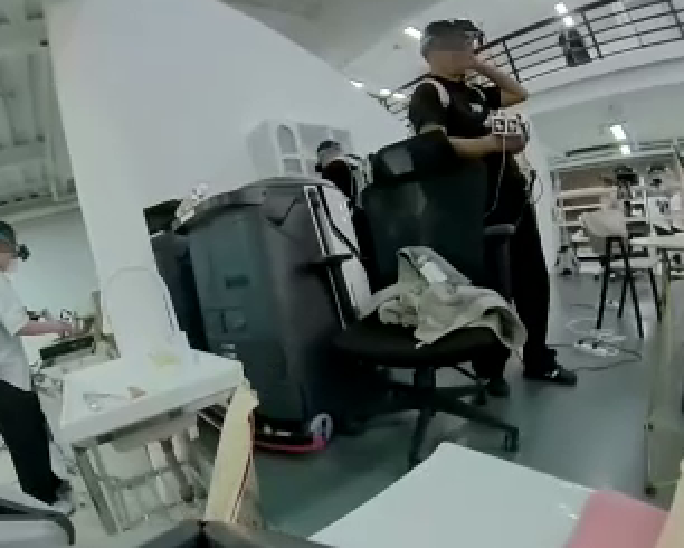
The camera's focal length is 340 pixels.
> Using depth, how far is the pack at (231, 452) from the point at (59, 135), in feet?
11 feet.
> Using depth, how far is the point at (168, 381) from the point at (305, 197), in feet?
3 feet.
> Using depth, how far is the point at (92, 354) from the point at (21, 195), in feet?
11 feet.
> Using depth, how far is the point at (452, 137) from the point at (365, 287), in feet?
2 feet.
> Figure out whether the point at (452, 137) or the pack at (231, 452) is nearer the camera.
The pack at (231, 452).
> Is the point at (168, 381) nearer the camera than the point at (305, 197) is? Reply YES or NO.
YES.
